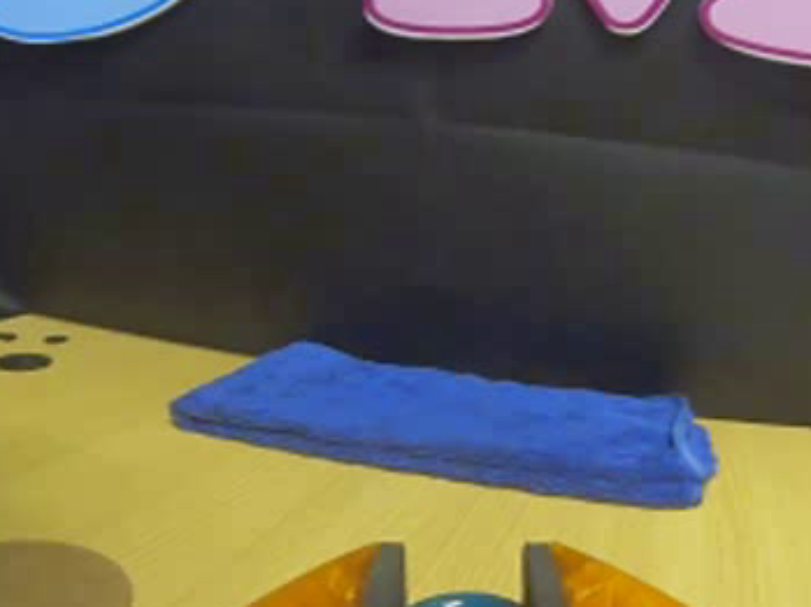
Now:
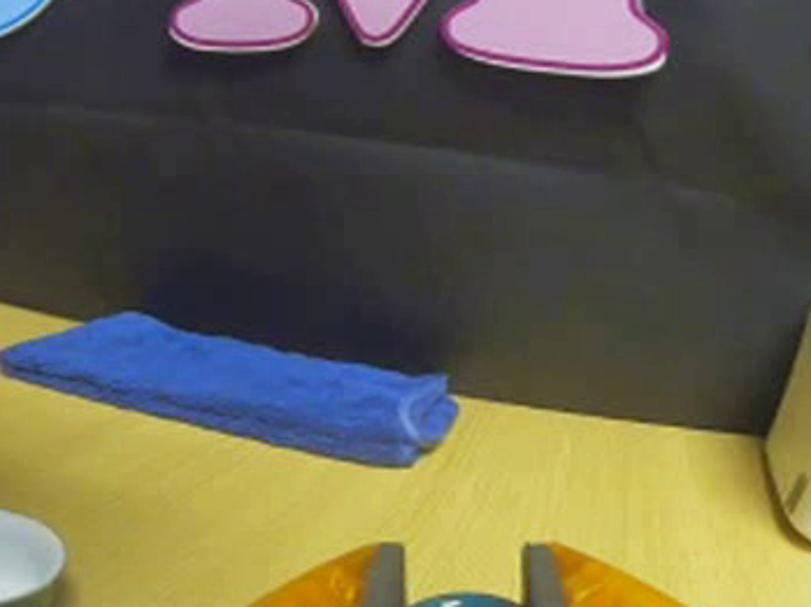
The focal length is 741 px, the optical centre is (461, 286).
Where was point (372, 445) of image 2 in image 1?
[658, 486]
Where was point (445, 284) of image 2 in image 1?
[699, 299]
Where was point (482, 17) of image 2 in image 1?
[743, 5]
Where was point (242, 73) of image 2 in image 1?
[462, 64]
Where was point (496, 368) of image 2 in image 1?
[748, 386]
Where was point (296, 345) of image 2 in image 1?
[522, 371]
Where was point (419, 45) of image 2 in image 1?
[674, 34]
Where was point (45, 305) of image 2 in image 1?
[206, 340]
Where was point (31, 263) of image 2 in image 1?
[187, 294]
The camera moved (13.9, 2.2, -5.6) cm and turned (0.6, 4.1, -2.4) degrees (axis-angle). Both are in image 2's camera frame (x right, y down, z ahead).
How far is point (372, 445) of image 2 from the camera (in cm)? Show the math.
In image 1: (658, 486)
Lens distortion: too large to triangulate
Depth ≈ 46.2 cm
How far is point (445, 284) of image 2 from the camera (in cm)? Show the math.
In image 1: (699, 299)
Lens distortion: too large to triangulate
Depth ≈ 55.4 cm
